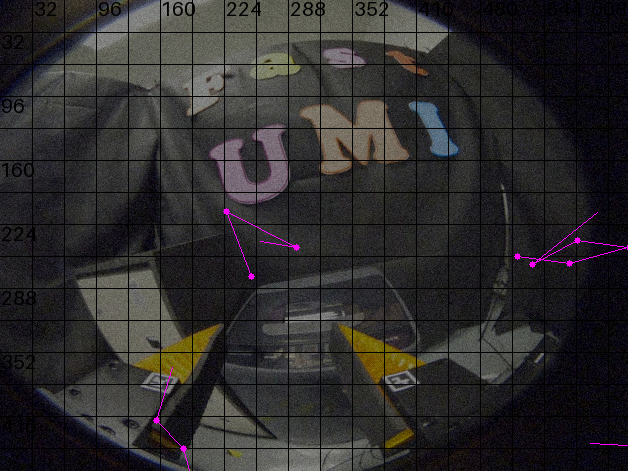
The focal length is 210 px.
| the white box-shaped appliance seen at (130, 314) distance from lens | 0.262 meters |
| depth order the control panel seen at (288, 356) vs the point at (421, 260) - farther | The point at (421, 260) |
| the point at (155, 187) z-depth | 0.629 meters |
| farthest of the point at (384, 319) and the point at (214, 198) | The point at (214, 198) |
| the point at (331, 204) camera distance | 0.639 meters |
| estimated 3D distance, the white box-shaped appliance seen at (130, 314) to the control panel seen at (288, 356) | 0.307 meters |
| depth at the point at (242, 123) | 0.616 meters |
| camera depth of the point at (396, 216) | 0.637 meters |
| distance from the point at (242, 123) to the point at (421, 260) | 0.798 meters |
